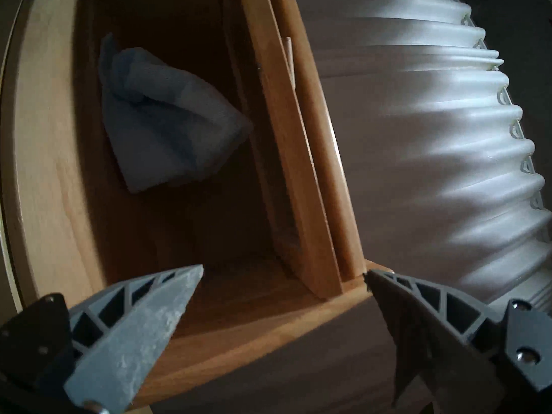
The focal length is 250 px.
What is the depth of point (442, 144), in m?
1.265
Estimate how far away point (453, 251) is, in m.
1.172
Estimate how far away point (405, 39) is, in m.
1.268
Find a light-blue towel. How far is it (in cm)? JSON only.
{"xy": [172, 127], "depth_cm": 25.4}
